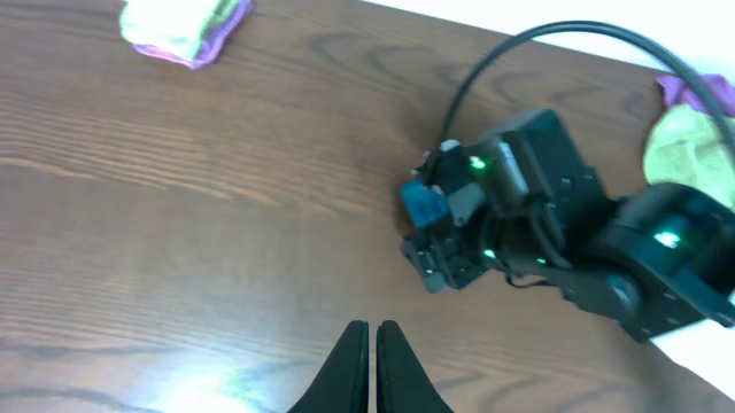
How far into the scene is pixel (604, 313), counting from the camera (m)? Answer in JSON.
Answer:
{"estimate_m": 0.219}
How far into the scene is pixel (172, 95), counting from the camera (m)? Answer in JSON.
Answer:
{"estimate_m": 0.492}
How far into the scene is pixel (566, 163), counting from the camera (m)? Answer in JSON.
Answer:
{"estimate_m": 0.245}
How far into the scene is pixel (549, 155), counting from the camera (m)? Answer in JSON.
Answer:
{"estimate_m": 0.239}
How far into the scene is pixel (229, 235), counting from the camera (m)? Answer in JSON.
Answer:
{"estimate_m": 0.459}
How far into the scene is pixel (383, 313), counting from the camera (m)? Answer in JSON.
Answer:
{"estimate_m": 0.469}
